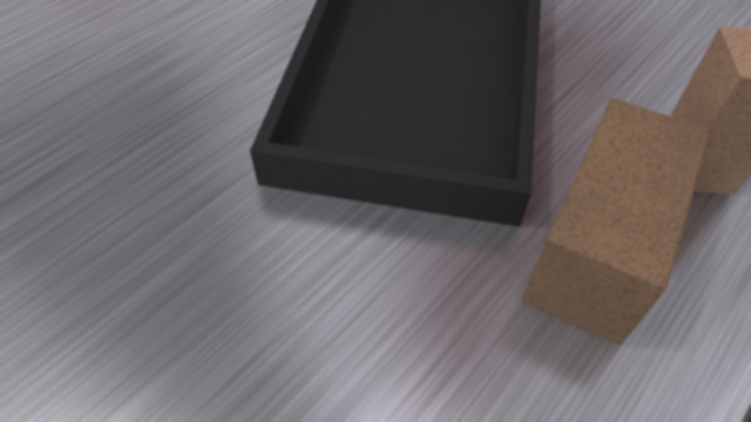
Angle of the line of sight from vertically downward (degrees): 37
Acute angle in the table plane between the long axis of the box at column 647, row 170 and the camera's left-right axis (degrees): 61
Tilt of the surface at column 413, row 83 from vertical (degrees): 90
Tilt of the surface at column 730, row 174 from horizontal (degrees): 90
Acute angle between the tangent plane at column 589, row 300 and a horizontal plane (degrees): 90
